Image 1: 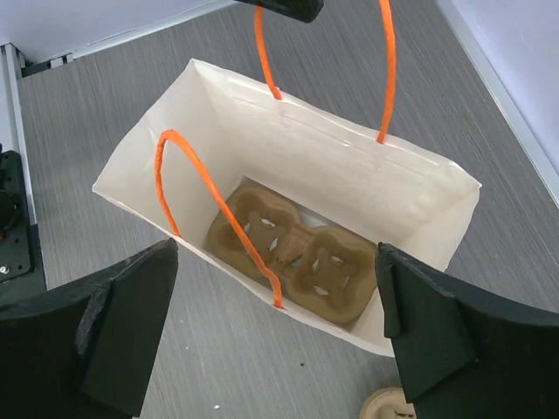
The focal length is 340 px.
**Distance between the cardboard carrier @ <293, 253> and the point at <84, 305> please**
That's roughly 36.4 centimetres.

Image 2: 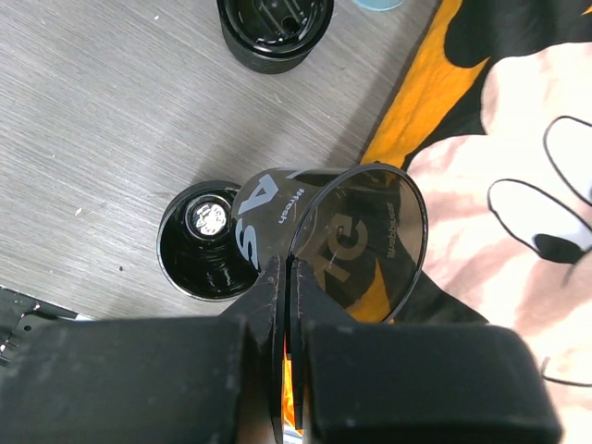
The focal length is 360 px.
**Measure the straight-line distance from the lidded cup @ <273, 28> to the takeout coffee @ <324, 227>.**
That's roughly 19.3 centimetres.

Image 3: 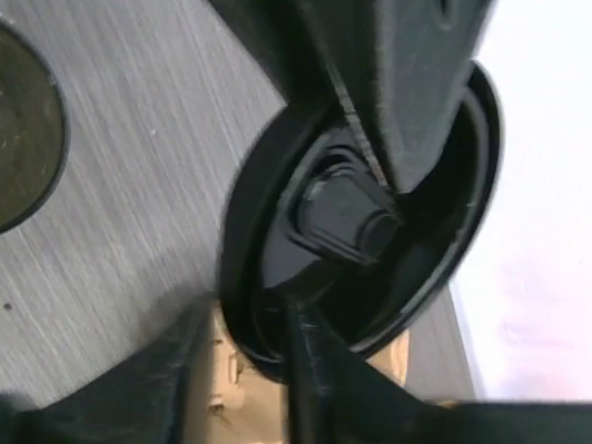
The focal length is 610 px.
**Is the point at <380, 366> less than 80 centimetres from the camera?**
yes

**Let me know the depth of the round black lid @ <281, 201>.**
Roughly 12.4 centimetres from the viewpoint.

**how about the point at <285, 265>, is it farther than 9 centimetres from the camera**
yes

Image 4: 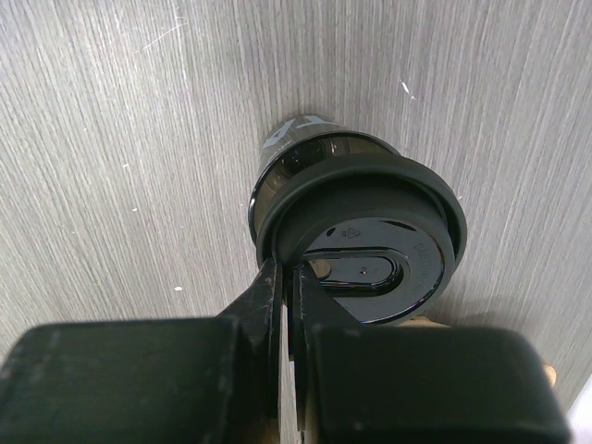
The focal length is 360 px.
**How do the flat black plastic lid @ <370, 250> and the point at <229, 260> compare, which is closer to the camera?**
The flat black plastic lid @ <370, 250> is nearer the lens.

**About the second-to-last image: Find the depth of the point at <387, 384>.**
9.1 centimetres or so.

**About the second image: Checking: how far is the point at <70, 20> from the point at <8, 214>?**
Somewhere around 18.3 centimetres.

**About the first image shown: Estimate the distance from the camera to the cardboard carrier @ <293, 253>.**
About 43.8 centimetres.

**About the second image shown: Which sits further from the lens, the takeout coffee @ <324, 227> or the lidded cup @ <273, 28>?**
My answer is the lidded cup.

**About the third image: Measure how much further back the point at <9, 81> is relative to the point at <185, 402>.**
14.4 centimetres behind.

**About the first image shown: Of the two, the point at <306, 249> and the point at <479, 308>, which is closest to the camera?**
The point at <479, 308>, it seems.

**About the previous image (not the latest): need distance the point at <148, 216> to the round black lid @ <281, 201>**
Close to 27.1 centimetres.

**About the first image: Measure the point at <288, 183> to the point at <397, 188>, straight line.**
Somewhere around 15.8 centimetres.

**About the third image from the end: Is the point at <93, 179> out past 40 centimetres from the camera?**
no

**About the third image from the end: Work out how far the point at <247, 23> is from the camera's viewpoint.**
It's roughly 29.0 centimetres from the lens.

